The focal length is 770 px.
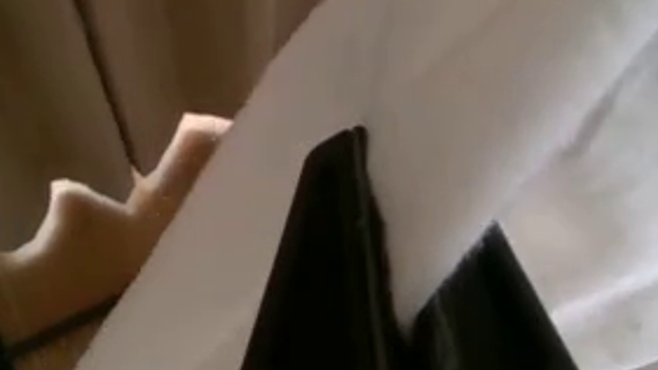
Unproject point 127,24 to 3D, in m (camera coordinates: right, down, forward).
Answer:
(-0.244, -0.195, 0.918)

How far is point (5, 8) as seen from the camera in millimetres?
792

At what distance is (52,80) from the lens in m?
0.934

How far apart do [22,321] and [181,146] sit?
39.0cm

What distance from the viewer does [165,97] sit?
1.139 meters

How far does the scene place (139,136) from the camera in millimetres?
1188

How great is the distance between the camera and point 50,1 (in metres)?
0.808

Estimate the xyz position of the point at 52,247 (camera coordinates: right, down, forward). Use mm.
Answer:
(-467, 104, 1279)

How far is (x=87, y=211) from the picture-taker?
131.0cm

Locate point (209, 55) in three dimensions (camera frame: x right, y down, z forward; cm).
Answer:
(-17.1, -18.6, 108.4)

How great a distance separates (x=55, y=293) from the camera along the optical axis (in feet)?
4.091

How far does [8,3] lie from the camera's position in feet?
2.576

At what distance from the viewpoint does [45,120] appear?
1.025 metres
